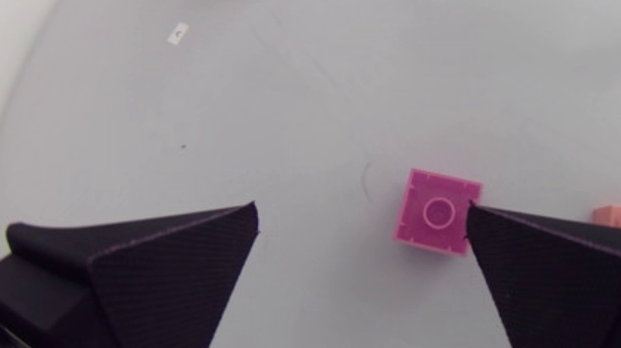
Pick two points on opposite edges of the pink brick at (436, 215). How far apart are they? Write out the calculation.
Real span ≈ 3.1 cm
Endpoints: (429, 249), (446, 177)
Span in pixels = √((446 - 429)² + (249 - 177)²) = 74 px
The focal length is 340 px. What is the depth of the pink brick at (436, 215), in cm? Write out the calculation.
Distance from the camera = focal length · real span / span in pixels = 340 · 3.1 / 74 = 14.2 cm
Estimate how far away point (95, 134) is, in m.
0.222
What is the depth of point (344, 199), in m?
0.164
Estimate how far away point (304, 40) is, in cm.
19.9
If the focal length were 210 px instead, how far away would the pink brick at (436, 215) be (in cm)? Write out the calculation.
Distance from the camera = focal length · real span / span in pixels = 210 · 3.1 / 74 = 8.8 cm
